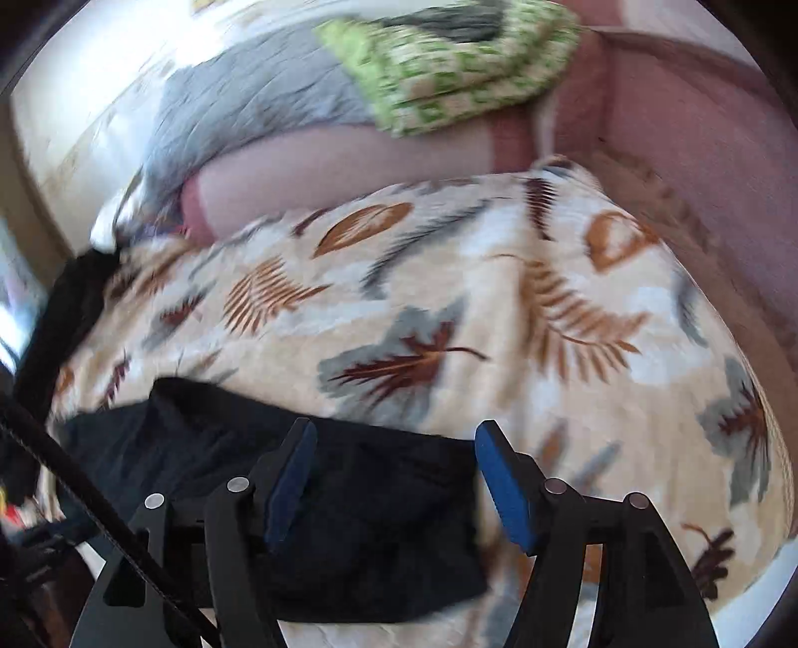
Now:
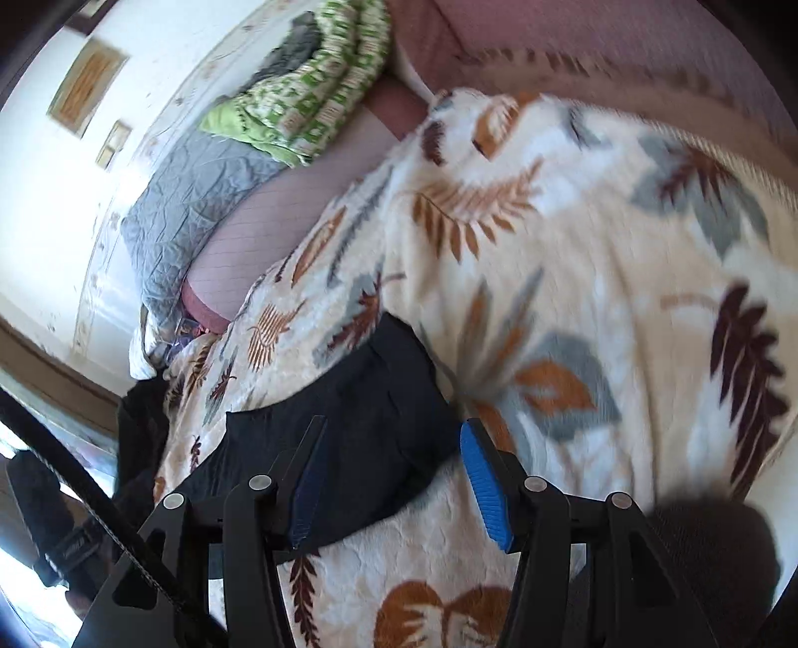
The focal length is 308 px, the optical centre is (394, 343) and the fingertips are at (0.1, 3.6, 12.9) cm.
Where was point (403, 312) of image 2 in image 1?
[472, 402]
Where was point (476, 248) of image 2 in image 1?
[564, 373]
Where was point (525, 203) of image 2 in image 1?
[621, 355]
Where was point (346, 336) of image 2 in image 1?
[374, 376]
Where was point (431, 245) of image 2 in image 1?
[523, 341]
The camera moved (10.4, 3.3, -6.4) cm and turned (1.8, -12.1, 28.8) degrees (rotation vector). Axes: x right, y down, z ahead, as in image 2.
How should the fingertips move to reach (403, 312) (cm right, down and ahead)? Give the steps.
In image 1: (472, 402)
Lens distortion: small
Without the rotation = (472, 402) rotated by (-1.8, 12.1, -28.8) degrees = (568, 351)
Disparity in x = 568 - 403 = 165 px
Pixels from centre = 568 - 394 = 174 px
Depth = (focal length × move right - pixels from centre × move ahead) / disparity = (308 × 10.4 - 174 × (-6.4)) / 165 = (3203.2 - (-1113.6)) / 165 = 4316.8 / 165 = 26.2 cm
Right of the camera = (x - centre x) × depth / focal length = (403 - 394) × 26.2 / 308 = 0.8 cm
Down from the camera = (y - centre y) × depth / focal length = (312 - 343) × 26.2 / 308 = -2.6 cm
Offset = (right, down, depth) - fingertips = (0.8, -2.6, 26.2) - (0.1, 3.6, 12.9) = (0.7, -6.2, 13.3) cm
Would closing now pinch that exact spot? no
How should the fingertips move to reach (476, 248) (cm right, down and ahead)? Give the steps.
In image 1: (564, 373)
Lens distortion: too large to triangulate
Depth ≈ 24.9 cm
Right of the camera ≈ 7.0 cm
Down from the camera ≈ -8.2 cm
Offset = (right, down, depth) - fingertips = (7.0, -8.2, 24.9) - (0.1, 3.6, 12.9) = (6.9, -11.8, 12.0) cm
Would closing now pinch that exact spot? no
